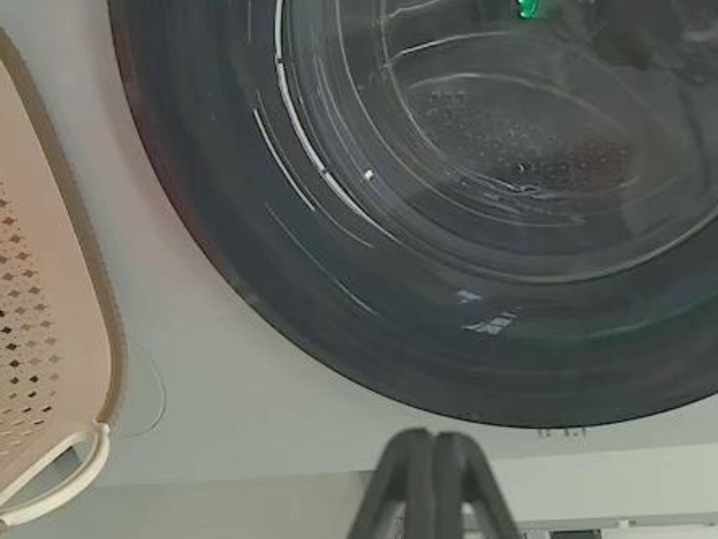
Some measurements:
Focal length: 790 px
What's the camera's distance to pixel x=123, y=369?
54.0 cm
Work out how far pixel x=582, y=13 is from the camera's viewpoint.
50.6 cm
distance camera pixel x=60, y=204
54.2 cm
